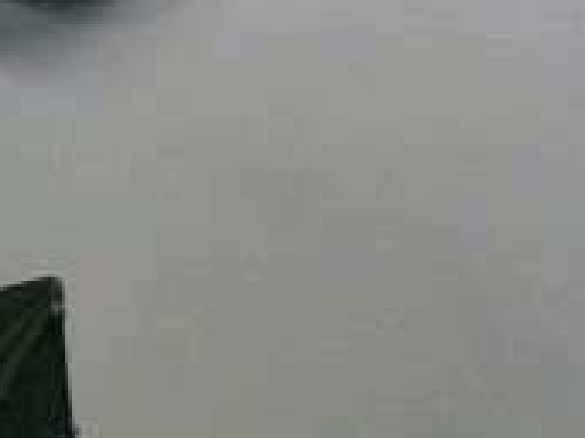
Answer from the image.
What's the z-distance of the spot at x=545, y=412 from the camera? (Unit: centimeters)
18.8 cm from the camera.
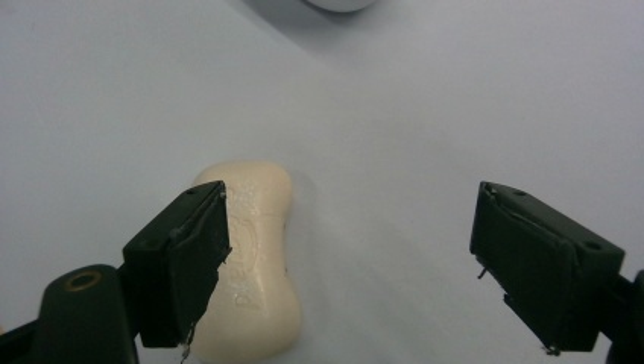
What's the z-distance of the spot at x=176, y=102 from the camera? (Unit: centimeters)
21.0 cm from the camera.
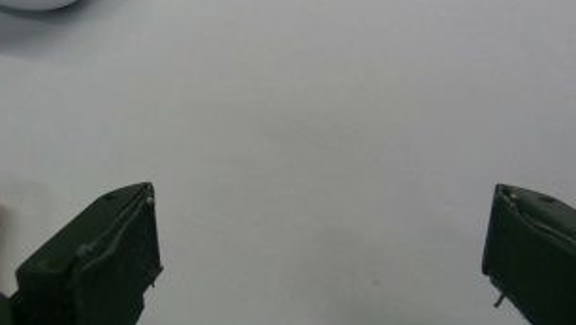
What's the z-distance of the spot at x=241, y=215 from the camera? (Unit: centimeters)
16.4 cm from the camera.
